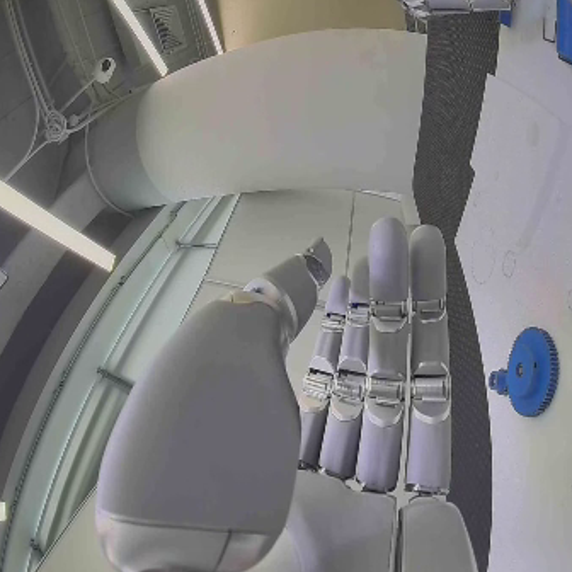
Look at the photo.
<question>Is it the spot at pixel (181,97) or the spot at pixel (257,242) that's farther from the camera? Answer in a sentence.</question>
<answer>The spot at pixel (257,242) is the farther one.</answer>
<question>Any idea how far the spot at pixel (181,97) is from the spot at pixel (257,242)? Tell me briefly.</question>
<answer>Roughly 0.883 m.</answer>
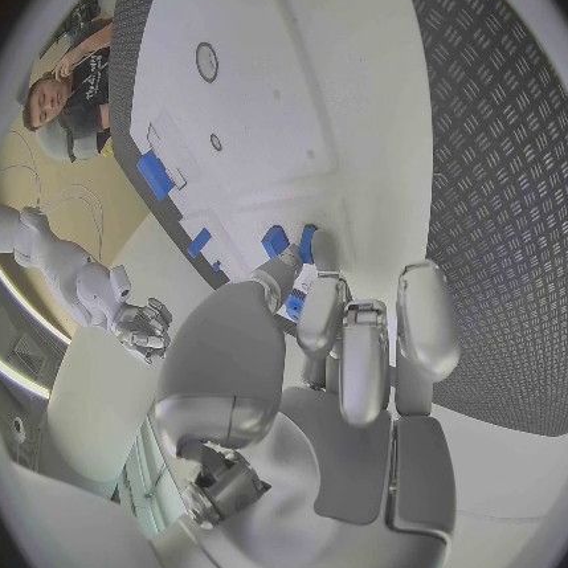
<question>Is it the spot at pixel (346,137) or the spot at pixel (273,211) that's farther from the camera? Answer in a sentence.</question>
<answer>The spot at pixel (273,211) is the farther one.</answer>
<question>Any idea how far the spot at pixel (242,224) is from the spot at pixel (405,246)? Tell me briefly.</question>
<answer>Roughly 0.156 m.</answer>
